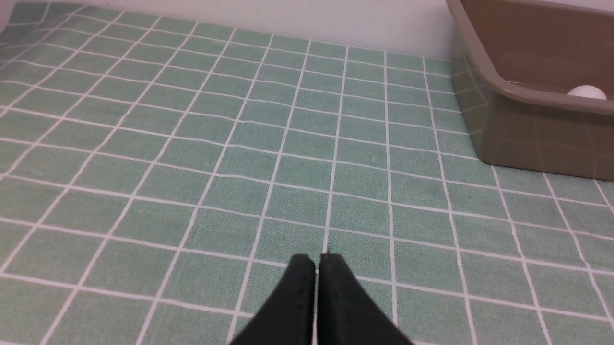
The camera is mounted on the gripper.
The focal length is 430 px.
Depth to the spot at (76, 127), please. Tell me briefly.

It's roughly 360 mm from the lens.

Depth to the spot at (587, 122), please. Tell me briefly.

It's roughly 350 mm from the lens.

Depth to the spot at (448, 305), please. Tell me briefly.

It's roughly 284 mm from the lens.

